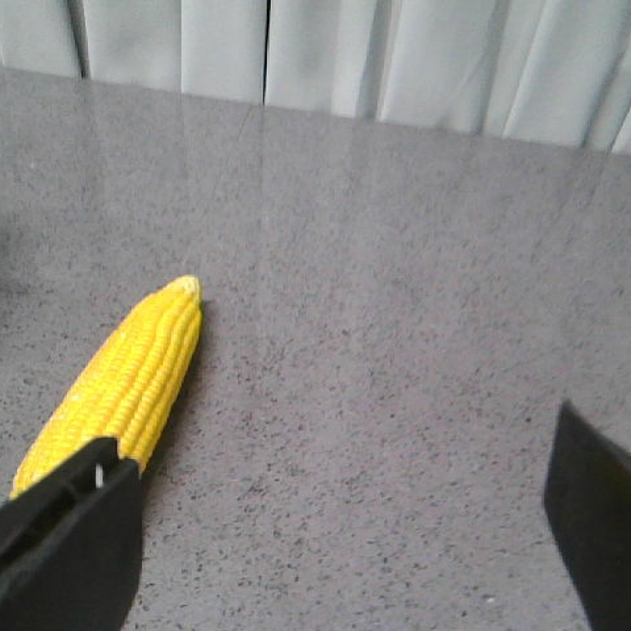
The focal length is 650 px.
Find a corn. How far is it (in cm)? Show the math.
Location: (122, 397)
Edges: (81, 372), (162, 429)
Size in the image = √((162 - 81)² + (429 - 372)²) = 99 px
Actual size ≈ 5.0 cm
Distance from the camera = focal length × actual size / size in the image = 650 × 5.0 / 99 = 32.8 cm
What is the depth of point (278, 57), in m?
0.687
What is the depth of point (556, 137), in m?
0.719
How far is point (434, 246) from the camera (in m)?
0.530
